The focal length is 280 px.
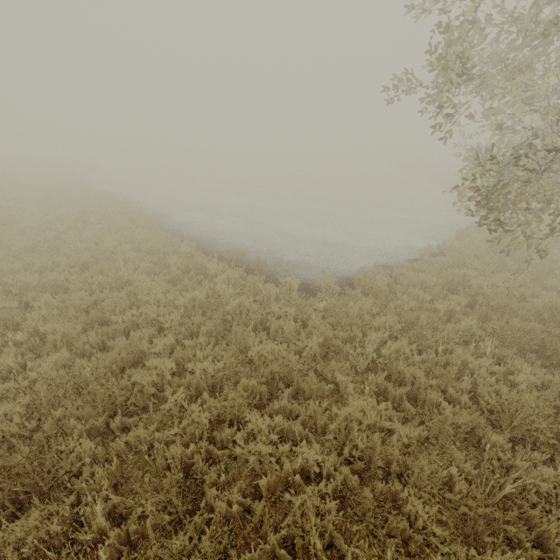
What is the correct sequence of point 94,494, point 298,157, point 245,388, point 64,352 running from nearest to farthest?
1. point 94,494
2. point 245,388
3. point 64,352
4. point 298,157

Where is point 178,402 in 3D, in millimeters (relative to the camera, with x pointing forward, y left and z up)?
(4023, 1452, -1754)

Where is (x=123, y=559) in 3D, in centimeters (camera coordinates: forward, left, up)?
(254, 142, -254)

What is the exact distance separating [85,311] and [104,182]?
2250 cm

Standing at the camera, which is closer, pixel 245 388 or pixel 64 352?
pixel 245 388

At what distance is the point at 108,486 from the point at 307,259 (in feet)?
26.2

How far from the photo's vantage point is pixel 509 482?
2971 mm

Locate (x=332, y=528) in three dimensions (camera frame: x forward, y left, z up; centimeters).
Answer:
(275, -52, -244)

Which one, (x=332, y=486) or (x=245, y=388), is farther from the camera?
(x=245, y=388)

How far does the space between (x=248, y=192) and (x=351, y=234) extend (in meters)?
13.2

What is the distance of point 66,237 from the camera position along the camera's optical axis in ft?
32.8

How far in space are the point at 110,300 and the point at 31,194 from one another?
14.8 m

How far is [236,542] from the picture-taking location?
2.83 meters

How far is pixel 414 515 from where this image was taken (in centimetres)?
287

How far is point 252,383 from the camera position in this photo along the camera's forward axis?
4.23m

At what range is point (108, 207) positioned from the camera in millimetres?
13062

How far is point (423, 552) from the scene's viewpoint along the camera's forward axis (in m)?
2.80

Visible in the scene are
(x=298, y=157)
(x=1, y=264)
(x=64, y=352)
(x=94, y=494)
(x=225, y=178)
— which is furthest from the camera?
(x=298, y=157)

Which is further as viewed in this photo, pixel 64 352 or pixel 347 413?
pixel 64 352

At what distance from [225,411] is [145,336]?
7.56 feet

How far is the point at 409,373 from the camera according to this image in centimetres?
433
